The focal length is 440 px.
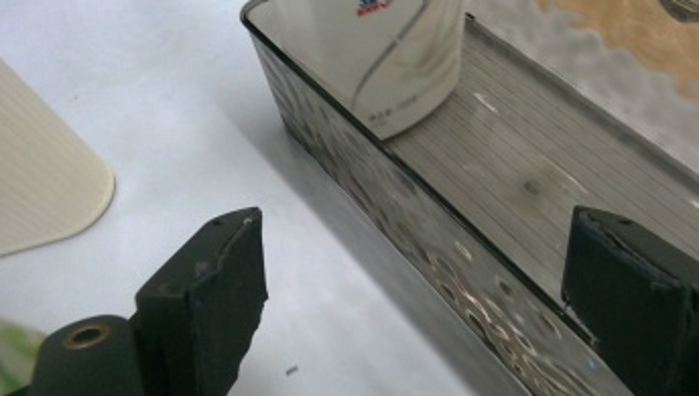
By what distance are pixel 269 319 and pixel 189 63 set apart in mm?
188

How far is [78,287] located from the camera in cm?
22.7

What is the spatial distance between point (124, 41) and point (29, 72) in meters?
0.065

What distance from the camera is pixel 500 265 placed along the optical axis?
128mm

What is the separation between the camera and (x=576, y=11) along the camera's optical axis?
22.9 centimetres

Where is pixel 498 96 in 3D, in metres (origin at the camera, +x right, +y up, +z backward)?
(0.090, 0.061, -0.260)

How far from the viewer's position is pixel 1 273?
0.772 ft

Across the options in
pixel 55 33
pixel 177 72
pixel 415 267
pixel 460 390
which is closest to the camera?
pixel 460 390

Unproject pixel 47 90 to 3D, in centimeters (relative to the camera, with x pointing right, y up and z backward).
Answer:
(-19.8, 7.1, -30.3)

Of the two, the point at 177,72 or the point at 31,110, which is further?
the point at 177,72

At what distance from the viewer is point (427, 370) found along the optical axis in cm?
18.7

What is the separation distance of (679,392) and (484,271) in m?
0.077

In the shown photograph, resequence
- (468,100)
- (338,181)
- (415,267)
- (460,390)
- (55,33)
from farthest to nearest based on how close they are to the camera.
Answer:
1. (55,33)
2. (468,100)
3. (338,181)
4. (415,267)
5. (460,390)

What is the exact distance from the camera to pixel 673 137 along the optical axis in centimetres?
22.2

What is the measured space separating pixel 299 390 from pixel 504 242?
11.7 centimetres

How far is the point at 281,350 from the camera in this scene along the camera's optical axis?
0.654 feet

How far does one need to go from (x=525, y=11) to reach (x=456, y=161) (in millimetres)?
104

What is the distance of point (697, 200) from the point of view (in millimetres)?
213

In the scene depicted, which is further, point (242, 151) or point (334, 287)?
point (242, 151)

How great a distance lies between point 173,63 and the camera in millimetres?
305

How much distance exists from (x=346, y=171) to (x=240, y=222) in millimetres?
123

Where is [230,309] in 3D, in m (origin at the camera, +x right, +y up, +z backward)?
(-0.021, -0.020, -0.081)

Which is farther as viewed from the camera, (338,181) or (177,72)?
(177,72)
